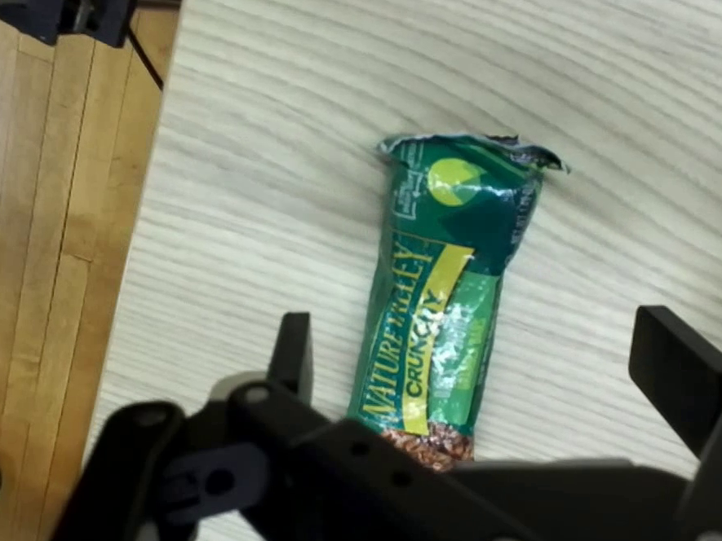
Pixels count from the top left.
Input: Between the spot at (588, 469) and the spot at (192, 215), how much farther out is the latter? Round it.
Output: ~4 inches
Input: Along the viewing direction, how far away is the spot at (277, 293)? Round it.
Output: ~8 inches
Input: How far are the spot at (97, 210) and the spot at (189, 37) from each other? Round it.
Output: ~36 inches
